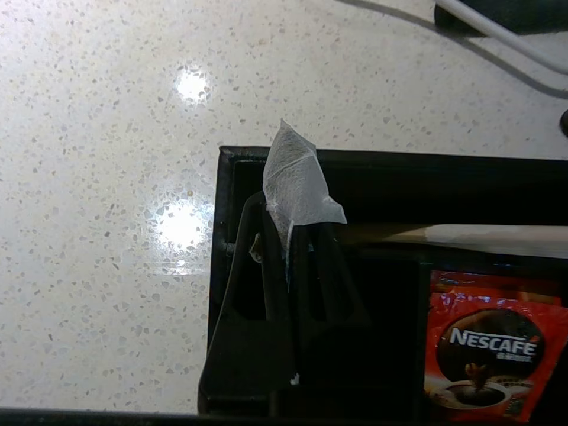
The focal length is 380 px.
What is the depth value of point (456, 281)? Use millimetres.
172 millimetres.
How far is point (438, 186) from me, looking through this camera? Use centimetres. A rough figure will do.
16 centimetres.
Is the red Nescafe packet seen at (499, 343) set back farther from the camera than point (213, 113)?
No.
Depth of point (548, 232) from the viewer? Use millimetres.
162 millimetres.
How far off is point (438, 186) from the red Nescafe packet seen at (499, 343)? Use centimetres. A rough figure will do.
8 centimetres.
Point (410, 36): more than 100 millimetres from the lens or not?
Yes.
